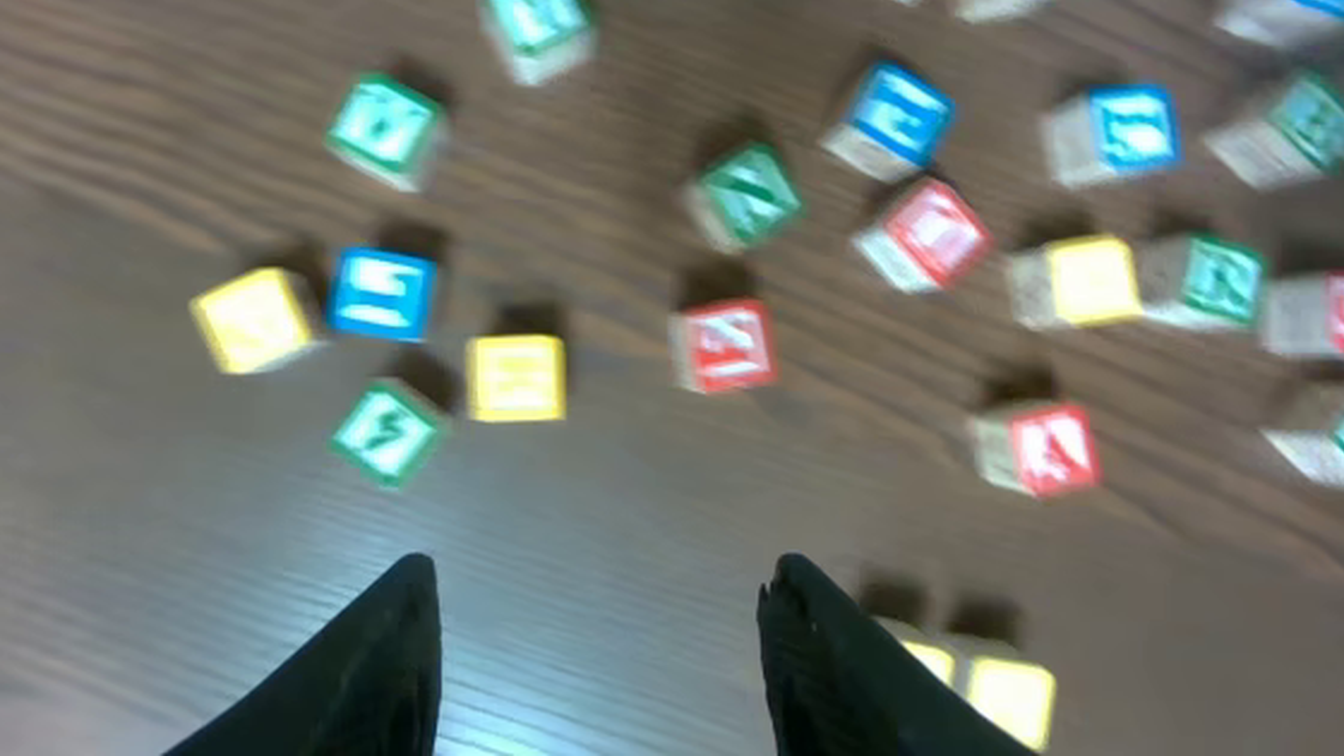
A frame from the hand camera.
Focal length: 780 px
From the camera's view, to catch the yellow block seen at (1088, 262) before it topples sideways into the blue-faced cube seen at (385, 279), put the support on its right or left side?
left
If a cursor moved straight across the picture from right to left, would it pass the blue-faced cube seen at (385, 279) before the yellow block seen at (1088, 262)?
no
